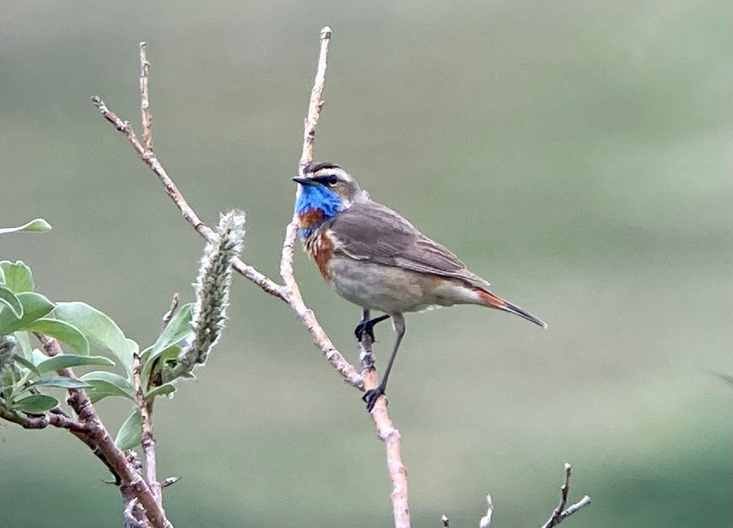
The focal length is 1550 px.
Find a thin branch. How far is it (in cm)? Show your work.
Position in the image: (304, 159)
Opposite edges: (287, 291), (326, 25)
Apparent size = √((326 - 287)² + (291 - 25)²) = 269 px
Physical size ≈ 11.7 cm
Depth = focal length · physical size / apparent size = 1550 · 11.7 / 269 = 67.4 cm
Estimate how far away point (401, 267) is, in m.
0.883
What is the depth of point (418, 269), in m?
0.878
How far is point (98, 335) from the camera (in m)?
0.483
